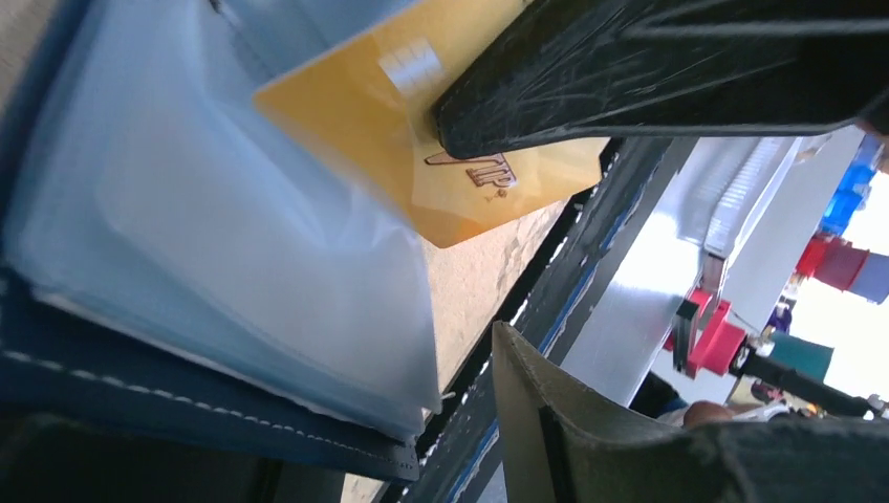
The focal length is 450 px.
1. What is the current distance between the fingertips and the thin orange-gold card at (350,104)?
My estimate: 8.7 centimeters.
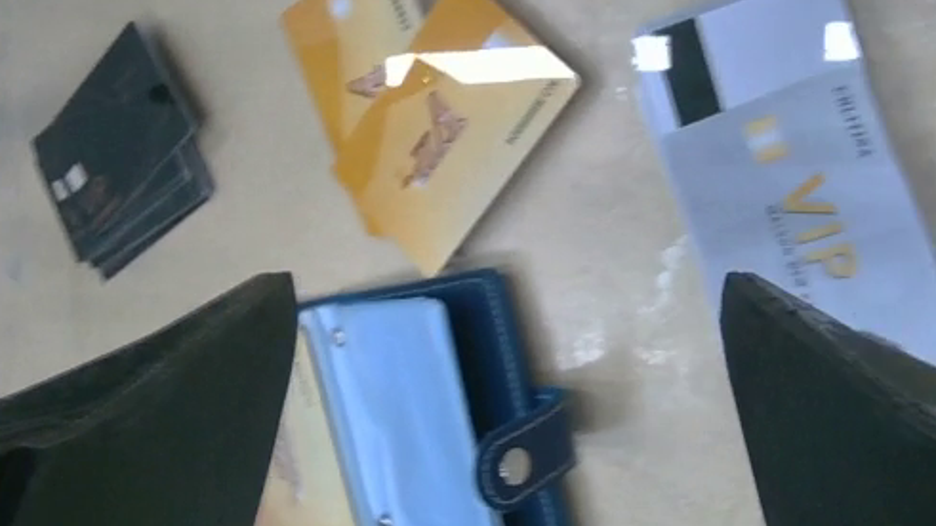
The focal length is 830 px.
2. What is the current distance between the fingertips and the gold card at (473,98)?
My estimate: 11.6 centimeters.
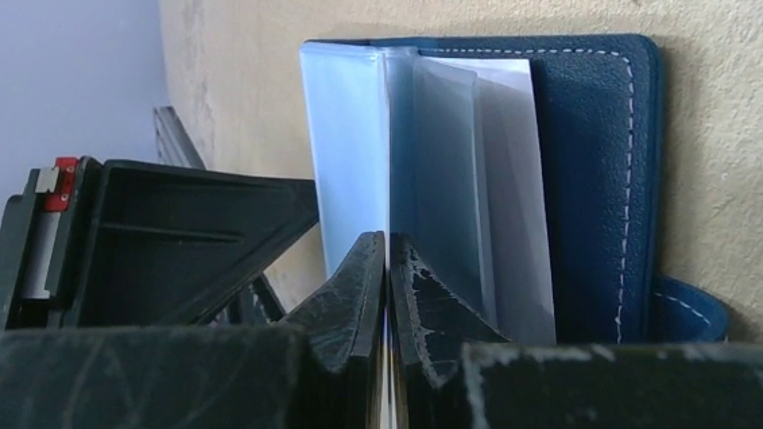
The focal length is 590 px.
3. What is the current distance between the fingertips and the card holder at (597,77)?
My estimate: 7.0 centimeters.
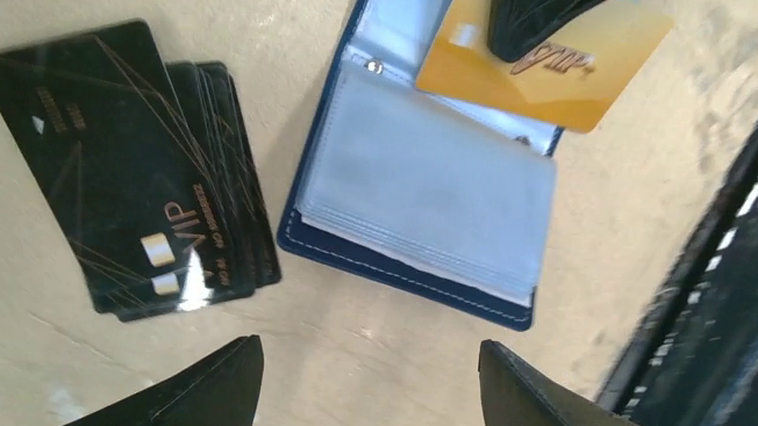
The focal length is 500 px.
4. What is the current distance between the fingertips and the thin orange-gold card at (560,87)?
My estimate: 13.0 centimeters.
